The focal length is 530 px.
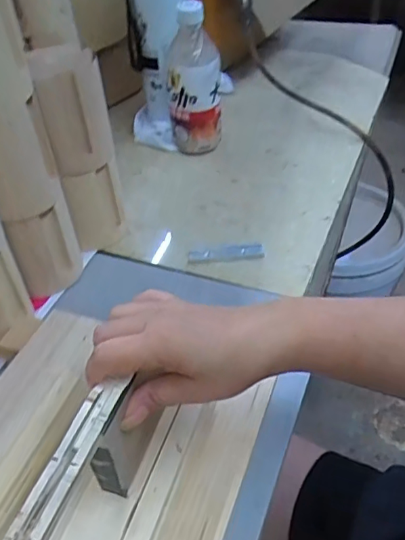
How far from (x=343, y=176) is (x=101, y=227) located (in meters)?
0.315

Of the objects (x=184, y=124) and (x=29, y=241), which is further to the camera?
(x=184, y=124)

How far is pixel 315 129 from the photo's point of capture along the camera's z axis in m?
0.689

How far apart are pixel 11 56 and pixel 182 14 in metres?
0.254

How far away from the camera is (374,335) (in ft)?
1.017

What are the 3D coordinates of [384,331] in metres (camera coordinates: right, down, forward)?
(0.108, 0.037, 0.311)

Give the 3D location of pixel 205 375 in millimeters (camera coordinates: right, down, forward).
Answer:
(2, 61, 306)

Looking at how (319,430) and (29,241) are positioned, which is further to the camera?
(319,430)

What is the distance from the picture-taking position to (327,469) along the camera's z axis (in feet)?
1.652

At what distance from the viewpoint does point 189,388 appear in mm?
311

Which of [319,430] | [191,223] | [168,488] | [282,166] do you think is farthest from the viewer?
[282,166]

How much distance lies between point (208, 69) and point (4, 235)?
331mm

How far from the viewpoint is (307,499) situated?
471 millimetres

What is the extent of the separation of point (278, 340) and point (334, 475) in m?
0.258

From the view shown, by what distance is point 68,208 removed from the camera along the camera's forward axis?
1.704 feet

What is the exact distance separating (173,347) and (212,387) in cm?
3.4

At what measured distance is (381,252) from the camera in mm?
998

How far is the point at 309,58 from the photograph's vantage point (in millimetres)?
877

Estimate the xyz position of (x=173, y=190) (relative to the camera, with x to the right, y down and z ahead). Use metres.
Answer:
(-0.035, -0.098, 0.644)

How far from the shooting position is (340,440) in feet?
1.795

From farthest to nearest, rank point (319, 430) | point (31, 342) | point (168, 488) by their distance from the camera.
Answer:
point (319, 430)
point (31, 342)
point (168, 488)

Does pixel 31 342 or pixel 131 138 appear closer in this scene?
pixel 31 342

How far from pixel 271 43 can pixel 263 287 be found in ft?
1.889
